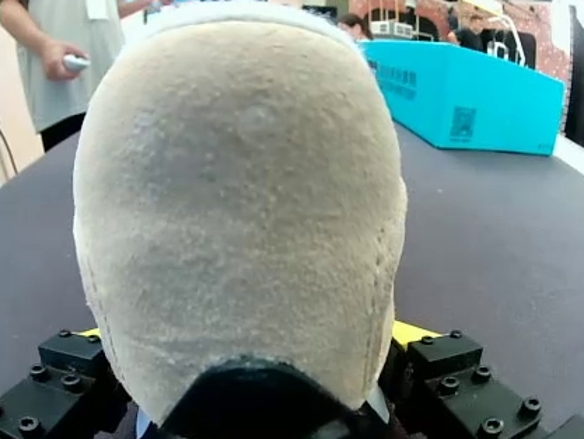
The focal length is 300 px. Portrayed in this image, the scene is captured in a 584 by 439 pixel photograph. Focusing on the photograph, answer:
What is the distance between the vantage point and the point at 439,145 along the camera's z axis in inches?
13.92

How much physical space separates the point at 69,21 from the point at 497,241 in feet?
3.047

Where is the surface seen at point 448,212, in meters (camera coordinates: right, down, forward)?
(0.131, -0.005, 0.221)

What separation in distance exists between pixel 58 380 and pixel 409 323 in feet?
0.479

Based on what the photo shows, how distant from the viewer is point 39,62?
444mm

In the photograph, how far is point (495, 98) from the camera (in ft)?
1.042

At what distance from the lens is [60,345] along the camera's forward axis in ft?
0.196

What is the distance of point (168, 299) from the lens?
4.7 cm

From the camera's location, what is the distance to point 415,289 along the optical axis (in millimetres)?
154

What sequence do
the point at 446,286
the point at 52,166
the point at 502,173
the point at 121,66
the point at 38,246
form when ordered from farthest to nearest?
the point at 52,166, the point at 502,173, the point at 38,246, the point at 446,286, the point at 121,66

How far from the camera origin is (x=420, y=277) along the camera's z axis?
16.1 cm

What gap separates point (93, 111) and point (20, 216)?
0.297 metres

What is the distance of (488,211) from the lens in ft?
0.734

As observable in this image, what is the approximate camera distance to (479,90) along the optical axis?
12.23 inches

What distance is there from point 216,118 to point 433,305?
0.481 feet

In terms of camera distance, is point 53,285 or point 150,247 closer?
point 150,247

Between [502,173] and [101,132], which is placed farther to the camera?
[502,173]

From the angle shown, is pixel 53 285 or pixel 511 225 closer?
pixel 53 285

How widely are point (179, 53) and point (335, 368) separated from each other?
0.220ft

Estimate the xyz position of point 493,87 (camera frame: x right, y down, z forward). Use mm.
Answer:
(285, -176, 308)

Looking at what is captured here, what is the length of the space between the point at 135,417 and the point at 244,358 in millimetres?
84

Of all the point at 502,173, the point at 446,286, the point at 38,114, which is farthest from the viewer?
the point at 38,114

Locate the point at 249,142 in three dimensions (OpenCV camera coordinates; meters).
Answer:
(-0.007, -0.012, 0.046)
